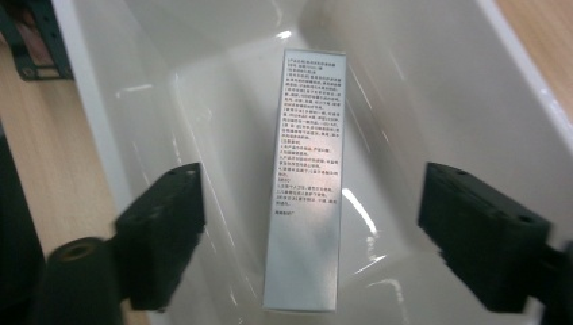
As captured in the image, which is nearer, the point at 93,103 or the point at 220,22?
the point at 93,103

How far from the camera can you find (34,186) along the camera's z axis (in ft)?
0.78

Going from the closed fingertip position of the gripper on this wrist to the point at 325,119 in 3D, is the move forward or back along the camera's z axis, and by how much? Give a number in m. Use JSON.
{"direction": "forward", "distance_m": 0.045}

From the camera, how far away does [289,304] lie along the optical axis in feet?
0.44

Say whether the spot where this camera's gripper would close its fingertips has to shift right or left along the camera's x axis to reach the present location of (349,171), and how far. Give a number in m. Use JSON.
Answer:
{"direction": "right", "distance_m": 0.044}

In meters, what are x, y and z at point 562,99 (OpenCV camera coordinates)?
(0.251, -0.057, 0.265)

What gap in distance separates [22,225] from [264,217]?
219 millimetres

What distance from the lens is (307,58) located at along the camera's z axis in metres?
0.17

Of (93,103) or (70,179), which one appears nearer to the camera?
(93,103)

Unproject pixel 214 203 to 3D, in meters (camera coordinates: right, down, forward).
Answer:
(-0.058, 0.034, 0.239)

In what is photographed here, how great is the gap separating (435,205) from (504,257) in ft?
0.08

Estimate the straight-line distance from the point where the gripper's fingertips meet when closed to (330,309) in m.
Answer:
0.07

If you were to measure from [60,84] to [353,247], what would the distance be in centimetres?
28.6

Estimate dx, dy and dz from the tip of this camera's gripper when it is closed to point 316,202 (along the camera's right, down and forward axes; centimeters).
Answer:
(0.6, 1.3, 3.4)

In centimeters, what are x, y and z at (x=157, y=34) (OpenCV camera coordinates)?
(-9.6, -9.5, 21.8)

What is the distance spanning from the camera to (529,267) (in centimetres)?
6.6

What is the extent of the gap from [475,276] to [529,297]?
1.1 centimetres

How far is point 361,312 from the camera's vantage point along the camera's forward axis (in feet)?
0.73

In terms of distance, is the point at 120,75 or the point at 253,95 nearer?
the point at 120,75

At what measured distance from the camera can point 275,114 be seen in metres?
0.26

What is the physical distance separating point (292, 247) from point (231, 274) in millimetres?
108

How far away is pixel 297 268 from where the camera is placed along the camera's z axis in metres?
0.14

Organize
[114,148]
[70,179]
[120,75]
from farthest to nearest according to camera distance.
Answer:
1. [70,179]
2. [120,75]
3. [114,148]

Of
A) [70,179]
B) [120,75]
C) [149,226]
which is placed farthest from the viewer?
[70,179]

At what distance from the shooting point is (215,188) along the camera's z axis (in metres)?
0.24

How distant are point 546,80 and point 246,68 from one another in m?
0.28

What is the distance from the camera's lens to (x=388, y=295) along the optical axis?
226 mm
